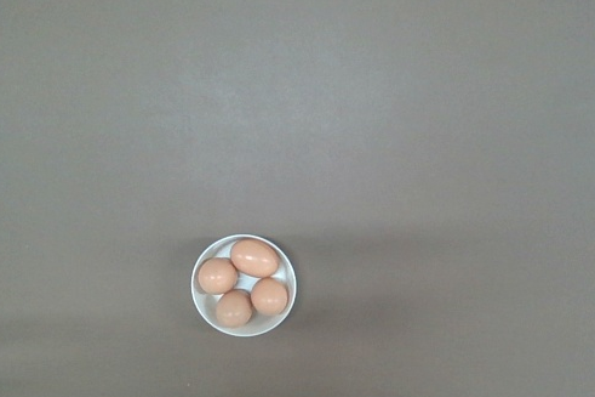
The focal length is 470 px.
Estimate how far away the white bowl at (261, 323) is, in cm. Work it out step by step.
Actual size ≈ 12.1 cm
Opposite edges: (192, 285), (296, 285)
Apparent size = 296 - 192 = 104 px
Distance from the camera = focal length · actual size / apparent size = 470 · 12.1 / 104 = 54.7 cm
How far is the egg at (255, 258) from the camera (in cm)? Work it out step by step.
Actual size ≈ 5.6 cm
Opposite edges: (231, 248), (277, 267)
Apparent size = √((277 - 231)² + (267 - 248)²) = 50 px
Distance from the camera = focal length · actual size / apparent size = 470 · 5.6 / 50 = 52.6 cm
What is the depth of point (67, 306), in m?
0.58
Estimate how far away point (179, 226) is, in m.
0.56
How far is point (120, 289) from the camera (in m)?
0.58
